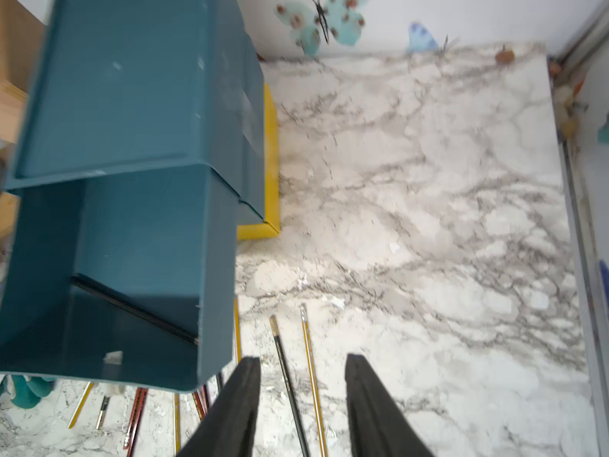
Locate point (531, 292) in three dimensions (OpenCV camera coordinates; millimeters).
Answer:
(284, 74, 330)

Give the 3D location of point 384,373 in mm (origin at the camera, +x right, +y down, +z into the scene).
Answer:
(102, 173, 333)

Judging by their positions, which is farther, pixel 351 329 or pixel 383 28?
pixel 383 28

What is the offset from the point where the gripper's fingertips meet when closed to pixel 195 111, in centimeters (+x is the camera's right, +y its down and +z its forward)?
(-8.0, -13.3, 9.5)

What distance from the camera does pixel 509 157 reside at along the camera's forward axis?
0.37 m

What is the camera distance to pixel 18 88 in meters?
0.25

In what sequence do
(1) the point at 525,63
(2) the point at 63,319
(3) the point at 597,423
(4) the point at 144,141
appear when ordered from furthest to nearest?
(1) the point at 525,63, (3) the point at 597,423, (2) the point at 63,319, (4) the point at 144,141

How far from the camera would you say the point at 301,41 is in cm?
45.4

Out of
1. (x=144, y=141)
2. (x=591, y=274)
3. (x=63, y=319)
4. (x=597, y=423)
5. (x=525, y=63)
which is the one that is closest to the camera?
(x=144, y=141)

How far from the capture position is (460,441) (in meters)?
0.31

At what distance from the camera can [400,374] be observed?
13.00 inches

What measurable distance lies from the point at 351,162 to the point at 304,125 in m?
0.10

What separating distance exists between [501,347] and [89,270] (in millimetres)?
476

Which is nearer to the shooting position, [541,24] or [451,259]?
[451,259]

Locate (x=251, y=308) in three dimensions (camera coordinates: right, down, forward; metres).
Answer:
(-0.079, 0.110, 0.376)

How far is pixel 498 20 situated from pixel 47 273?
0.64 meters

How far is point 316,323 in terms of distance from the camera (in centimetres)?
35.9

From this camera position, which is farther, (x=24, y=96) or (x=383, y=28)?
(x=383, y=28)

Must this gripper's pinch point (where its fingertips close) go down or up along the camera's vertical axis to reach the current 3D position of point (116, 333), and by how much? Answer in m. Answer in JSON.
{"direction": "down", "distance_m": 0.043}

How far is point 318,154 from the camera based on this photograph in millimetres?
417

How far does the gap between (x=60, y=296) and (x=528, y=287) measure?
1.732 ft

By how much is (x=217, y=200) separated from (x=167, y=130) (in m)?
0.06

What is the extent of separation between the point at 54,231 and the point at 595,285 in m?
0.66

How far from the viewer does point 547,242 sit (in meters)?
0.34

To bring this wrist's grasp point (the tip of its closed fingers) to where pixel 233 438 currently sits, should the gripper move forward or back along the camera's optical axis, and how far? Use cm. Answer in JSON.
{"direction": "back", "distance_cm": 3.1}

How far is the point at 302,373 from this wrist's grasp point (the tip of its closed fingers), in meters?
0.28

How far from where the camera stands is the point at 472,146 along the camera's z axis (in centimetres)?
38.3
